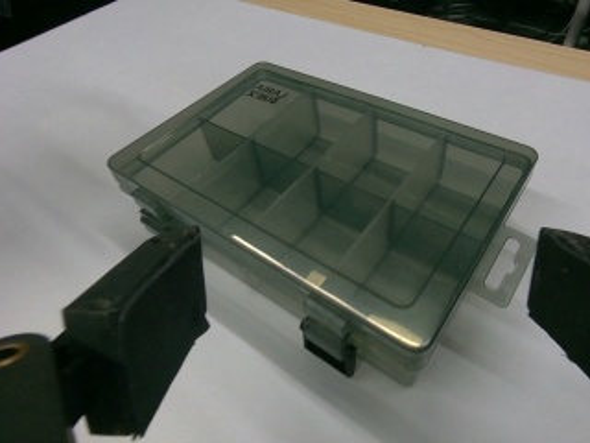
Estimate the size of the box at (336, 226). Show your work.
Real size ≈ 21.8 cm
Endpoints: (117, 155), (515, 285)
Apparent size = sqrt((515 - 117)^2 + (285 - 155)^2) = 419 px
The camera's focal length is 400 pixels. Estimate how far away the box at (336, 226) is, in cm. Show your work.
Depth = focal length * real size / apparent size = 400 * 21.8 / 419 = 20.8 cm
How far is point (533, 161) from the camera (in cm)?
20.2
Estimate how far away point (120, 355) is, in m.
0.060
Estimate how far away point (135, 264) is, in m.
0.074
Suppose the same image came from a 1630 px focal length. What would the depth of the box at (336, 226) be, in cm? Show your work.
Depth = focal length * real size / apparent size = 1630 * 21.8 / 419 = 84.8 cm
